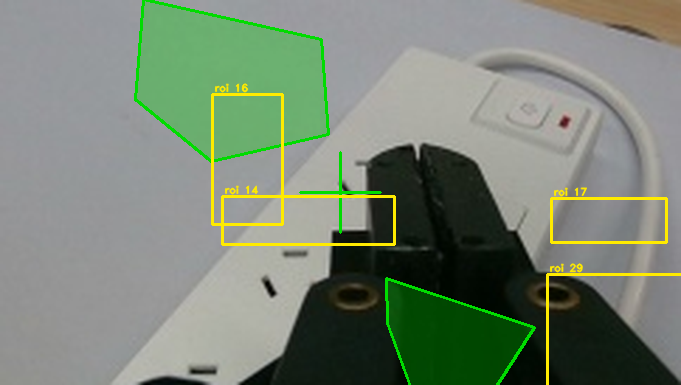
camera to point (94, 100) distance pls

Roughly 285mm.

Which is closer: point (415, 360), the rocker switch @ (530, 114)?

Pretty sure it's point (415, 360).

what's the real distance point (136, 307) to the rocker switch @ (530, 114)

It's about 155mm.

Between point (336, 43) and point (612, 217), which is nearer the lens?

Point (612, 217) is closer.

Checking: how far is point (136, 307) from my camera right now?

That's 212mm.

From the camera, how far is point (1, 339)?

About 207mm.

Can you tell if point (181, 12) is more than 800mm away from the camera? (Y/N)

N

